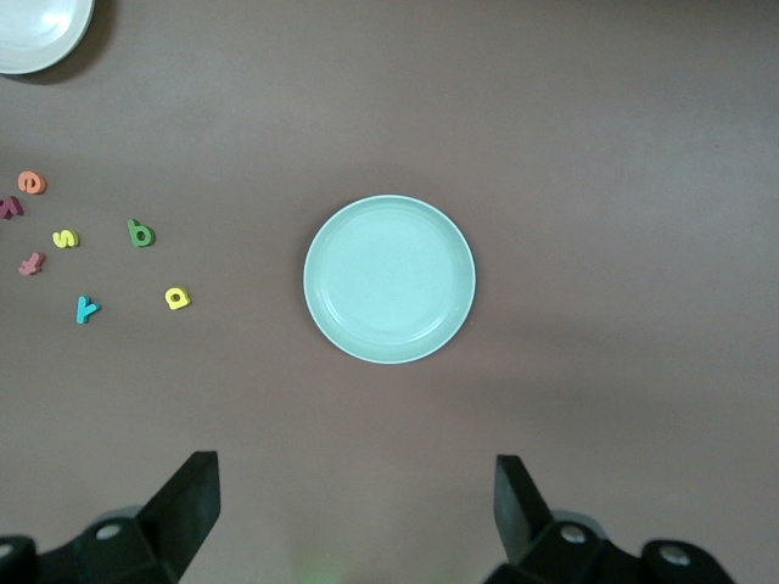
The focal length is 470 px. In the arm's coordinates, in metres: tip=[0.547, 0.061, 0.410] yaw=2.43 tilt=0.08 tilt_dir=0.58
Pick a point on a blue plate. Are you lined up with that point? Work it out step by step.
Blue plate: at (391, 273)
Where the gripper would land: (387, 279)
Error right in the picture ~ 0.006 m
Error up in the picture ~ 0.007 m
Picture right, in the arm's axes = (cos(yaw), sin(yaw)) = (cos(2.43), sin(2.43)) = (-0.757, 0.653)
Picture up, in the arm's axes = (-sin(yaw), cos(yaw)) = (-0.653, -0.757)
Move = error right * picture right + error up * picture up = 0.006 * (-0.757, 0.653) + 0.007 * (-0.653, -0.757) = (-0.009, -0.001) m
Goal = tip + move = (0.547, 0.061) + (-0.009, -0.001) = (0.538, 0.060) m
Distance to move = sqrt((-0.009)**2 + (-0.001)**2) = 0.009 m
Lined up (within 0.02 m)? 0.009 < 0.02, so yes
